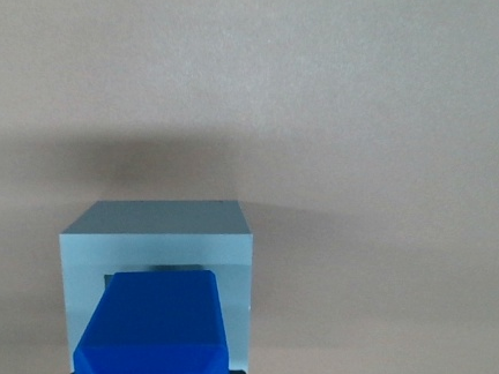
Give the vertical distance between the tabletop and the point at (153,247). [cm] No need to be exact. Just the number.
8
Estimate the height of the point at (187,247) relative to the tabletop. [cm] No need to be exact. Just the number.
8
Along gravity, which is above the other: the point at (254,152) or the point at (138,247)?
point at (138,247)
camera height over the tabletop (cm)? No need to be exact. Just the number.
28
